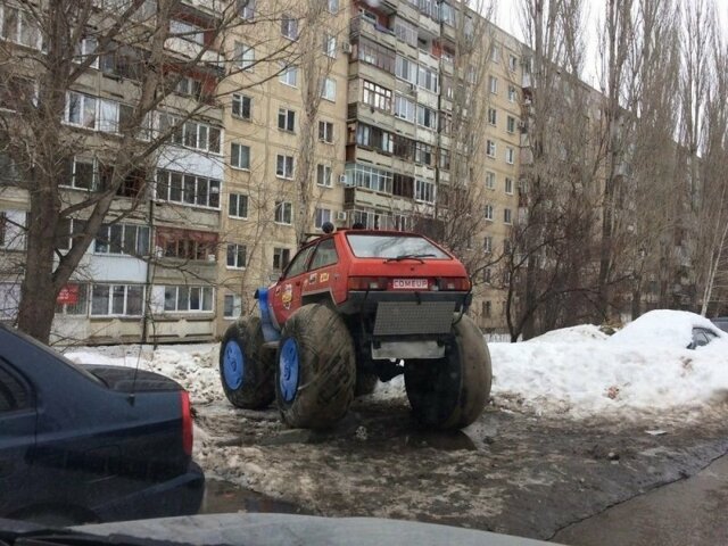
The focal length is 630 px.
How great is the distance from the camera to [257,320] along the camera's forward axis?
27.8 ft

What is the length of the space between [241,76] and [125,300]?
2030 centimetres

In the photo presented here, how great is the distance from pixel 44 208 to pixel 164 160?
72.9 inches

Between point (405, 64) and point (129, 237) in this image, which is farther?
point (405, 64)

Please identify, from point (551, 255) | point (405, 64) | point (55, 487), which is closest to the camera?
point (55, 487)

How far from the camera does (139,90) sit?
324 inches

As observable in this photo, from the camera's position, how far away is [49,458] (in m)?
2.70

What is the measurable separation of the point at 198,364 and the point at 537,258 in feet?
38.7

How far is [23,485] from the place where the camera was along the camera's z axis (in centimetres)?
260

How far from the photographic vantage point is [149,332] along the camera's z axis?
90.4 feet

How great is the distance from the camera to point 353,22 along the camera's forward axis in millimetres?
35750

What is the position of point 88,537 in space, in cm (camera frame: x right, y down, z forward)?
(-79, 76, 181)

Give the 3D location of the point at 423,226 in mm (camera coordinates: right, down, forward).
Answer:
(1827, -1409, 19234)

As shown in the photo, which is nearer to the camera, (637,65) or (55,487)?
(55,487)

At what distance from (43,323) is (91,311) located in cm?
2078

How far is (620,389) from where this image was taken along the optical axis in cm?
945

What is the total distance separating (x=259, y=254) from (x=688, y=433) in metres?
26.3

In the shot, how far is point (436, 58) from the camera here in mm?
42344

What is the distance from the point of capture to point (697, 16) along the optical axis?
33094 millimetres

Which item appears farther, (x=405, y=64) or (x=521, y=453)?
(x=405, y=64)

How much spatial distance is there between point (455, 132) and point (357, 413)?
19056mm

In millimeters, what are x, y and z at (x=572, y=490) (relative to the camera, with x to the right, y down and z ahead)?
(1755, 1831, 5285)

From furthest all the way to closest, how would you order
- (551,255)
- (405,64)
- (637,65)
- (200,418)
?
(405,64) > (637,65) > (551,255) > (200,418)
